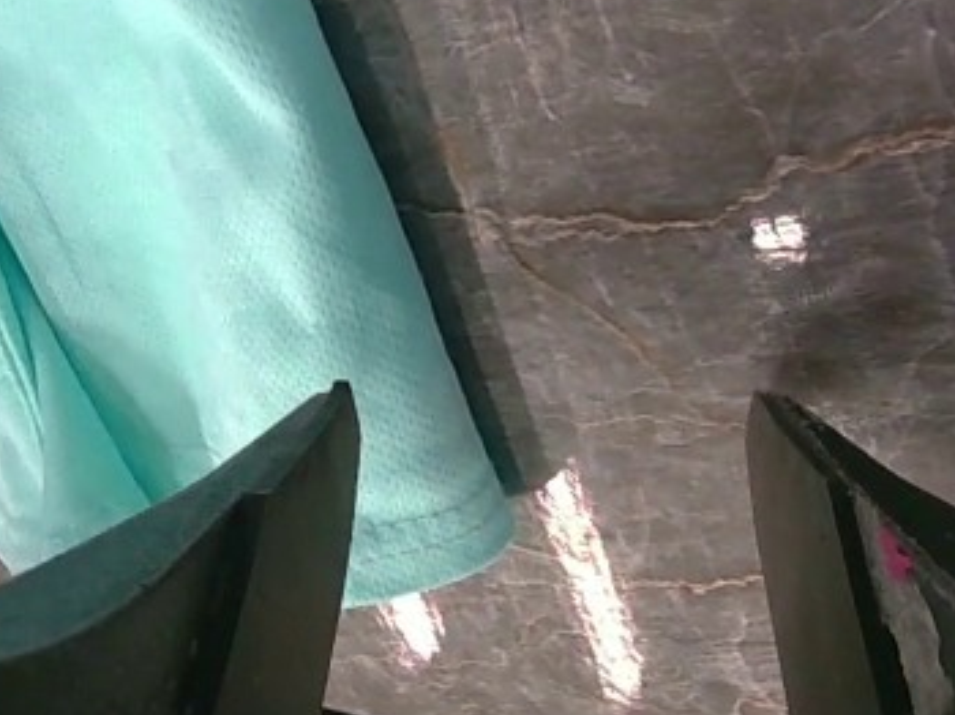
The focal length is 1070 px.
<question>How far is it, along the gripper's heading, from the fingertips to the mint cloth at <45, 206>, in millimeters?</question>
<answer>53</answer>
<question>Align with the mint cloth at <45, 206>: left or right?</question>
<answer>left</answer>
